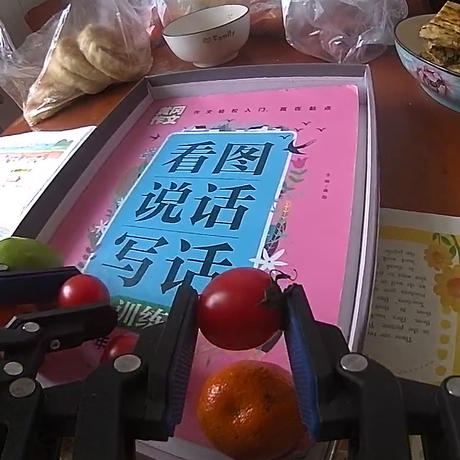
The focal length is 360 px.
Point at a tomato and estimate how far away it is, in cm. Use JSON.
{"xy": [241, 304], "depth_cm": 10.7}
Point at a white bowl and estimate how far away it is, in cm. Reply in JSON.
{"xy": [209, 36], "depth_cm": 37.3}
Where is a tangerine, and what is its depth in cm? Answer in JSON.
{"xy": [247, 403], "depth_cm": 10.9}
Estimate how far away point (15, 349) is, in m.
0.107
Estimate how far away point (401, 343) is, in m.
0.153
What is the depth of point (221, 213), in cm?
22.5
